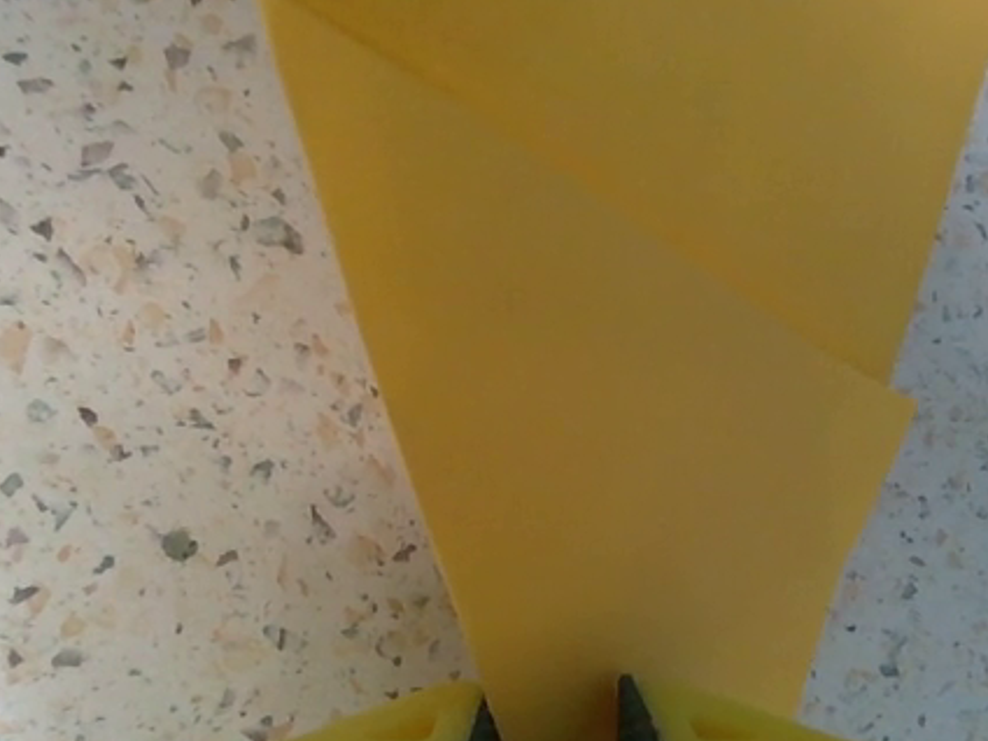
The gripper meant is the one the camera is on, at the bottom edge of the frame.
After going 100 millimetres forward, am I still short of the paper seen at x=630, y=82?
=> No
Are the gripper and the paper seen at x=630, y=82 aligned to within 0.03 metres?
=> No
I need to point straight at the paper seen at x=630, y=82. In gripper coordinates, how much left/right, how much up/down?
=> 9 millimetres right and 56 millimetres up
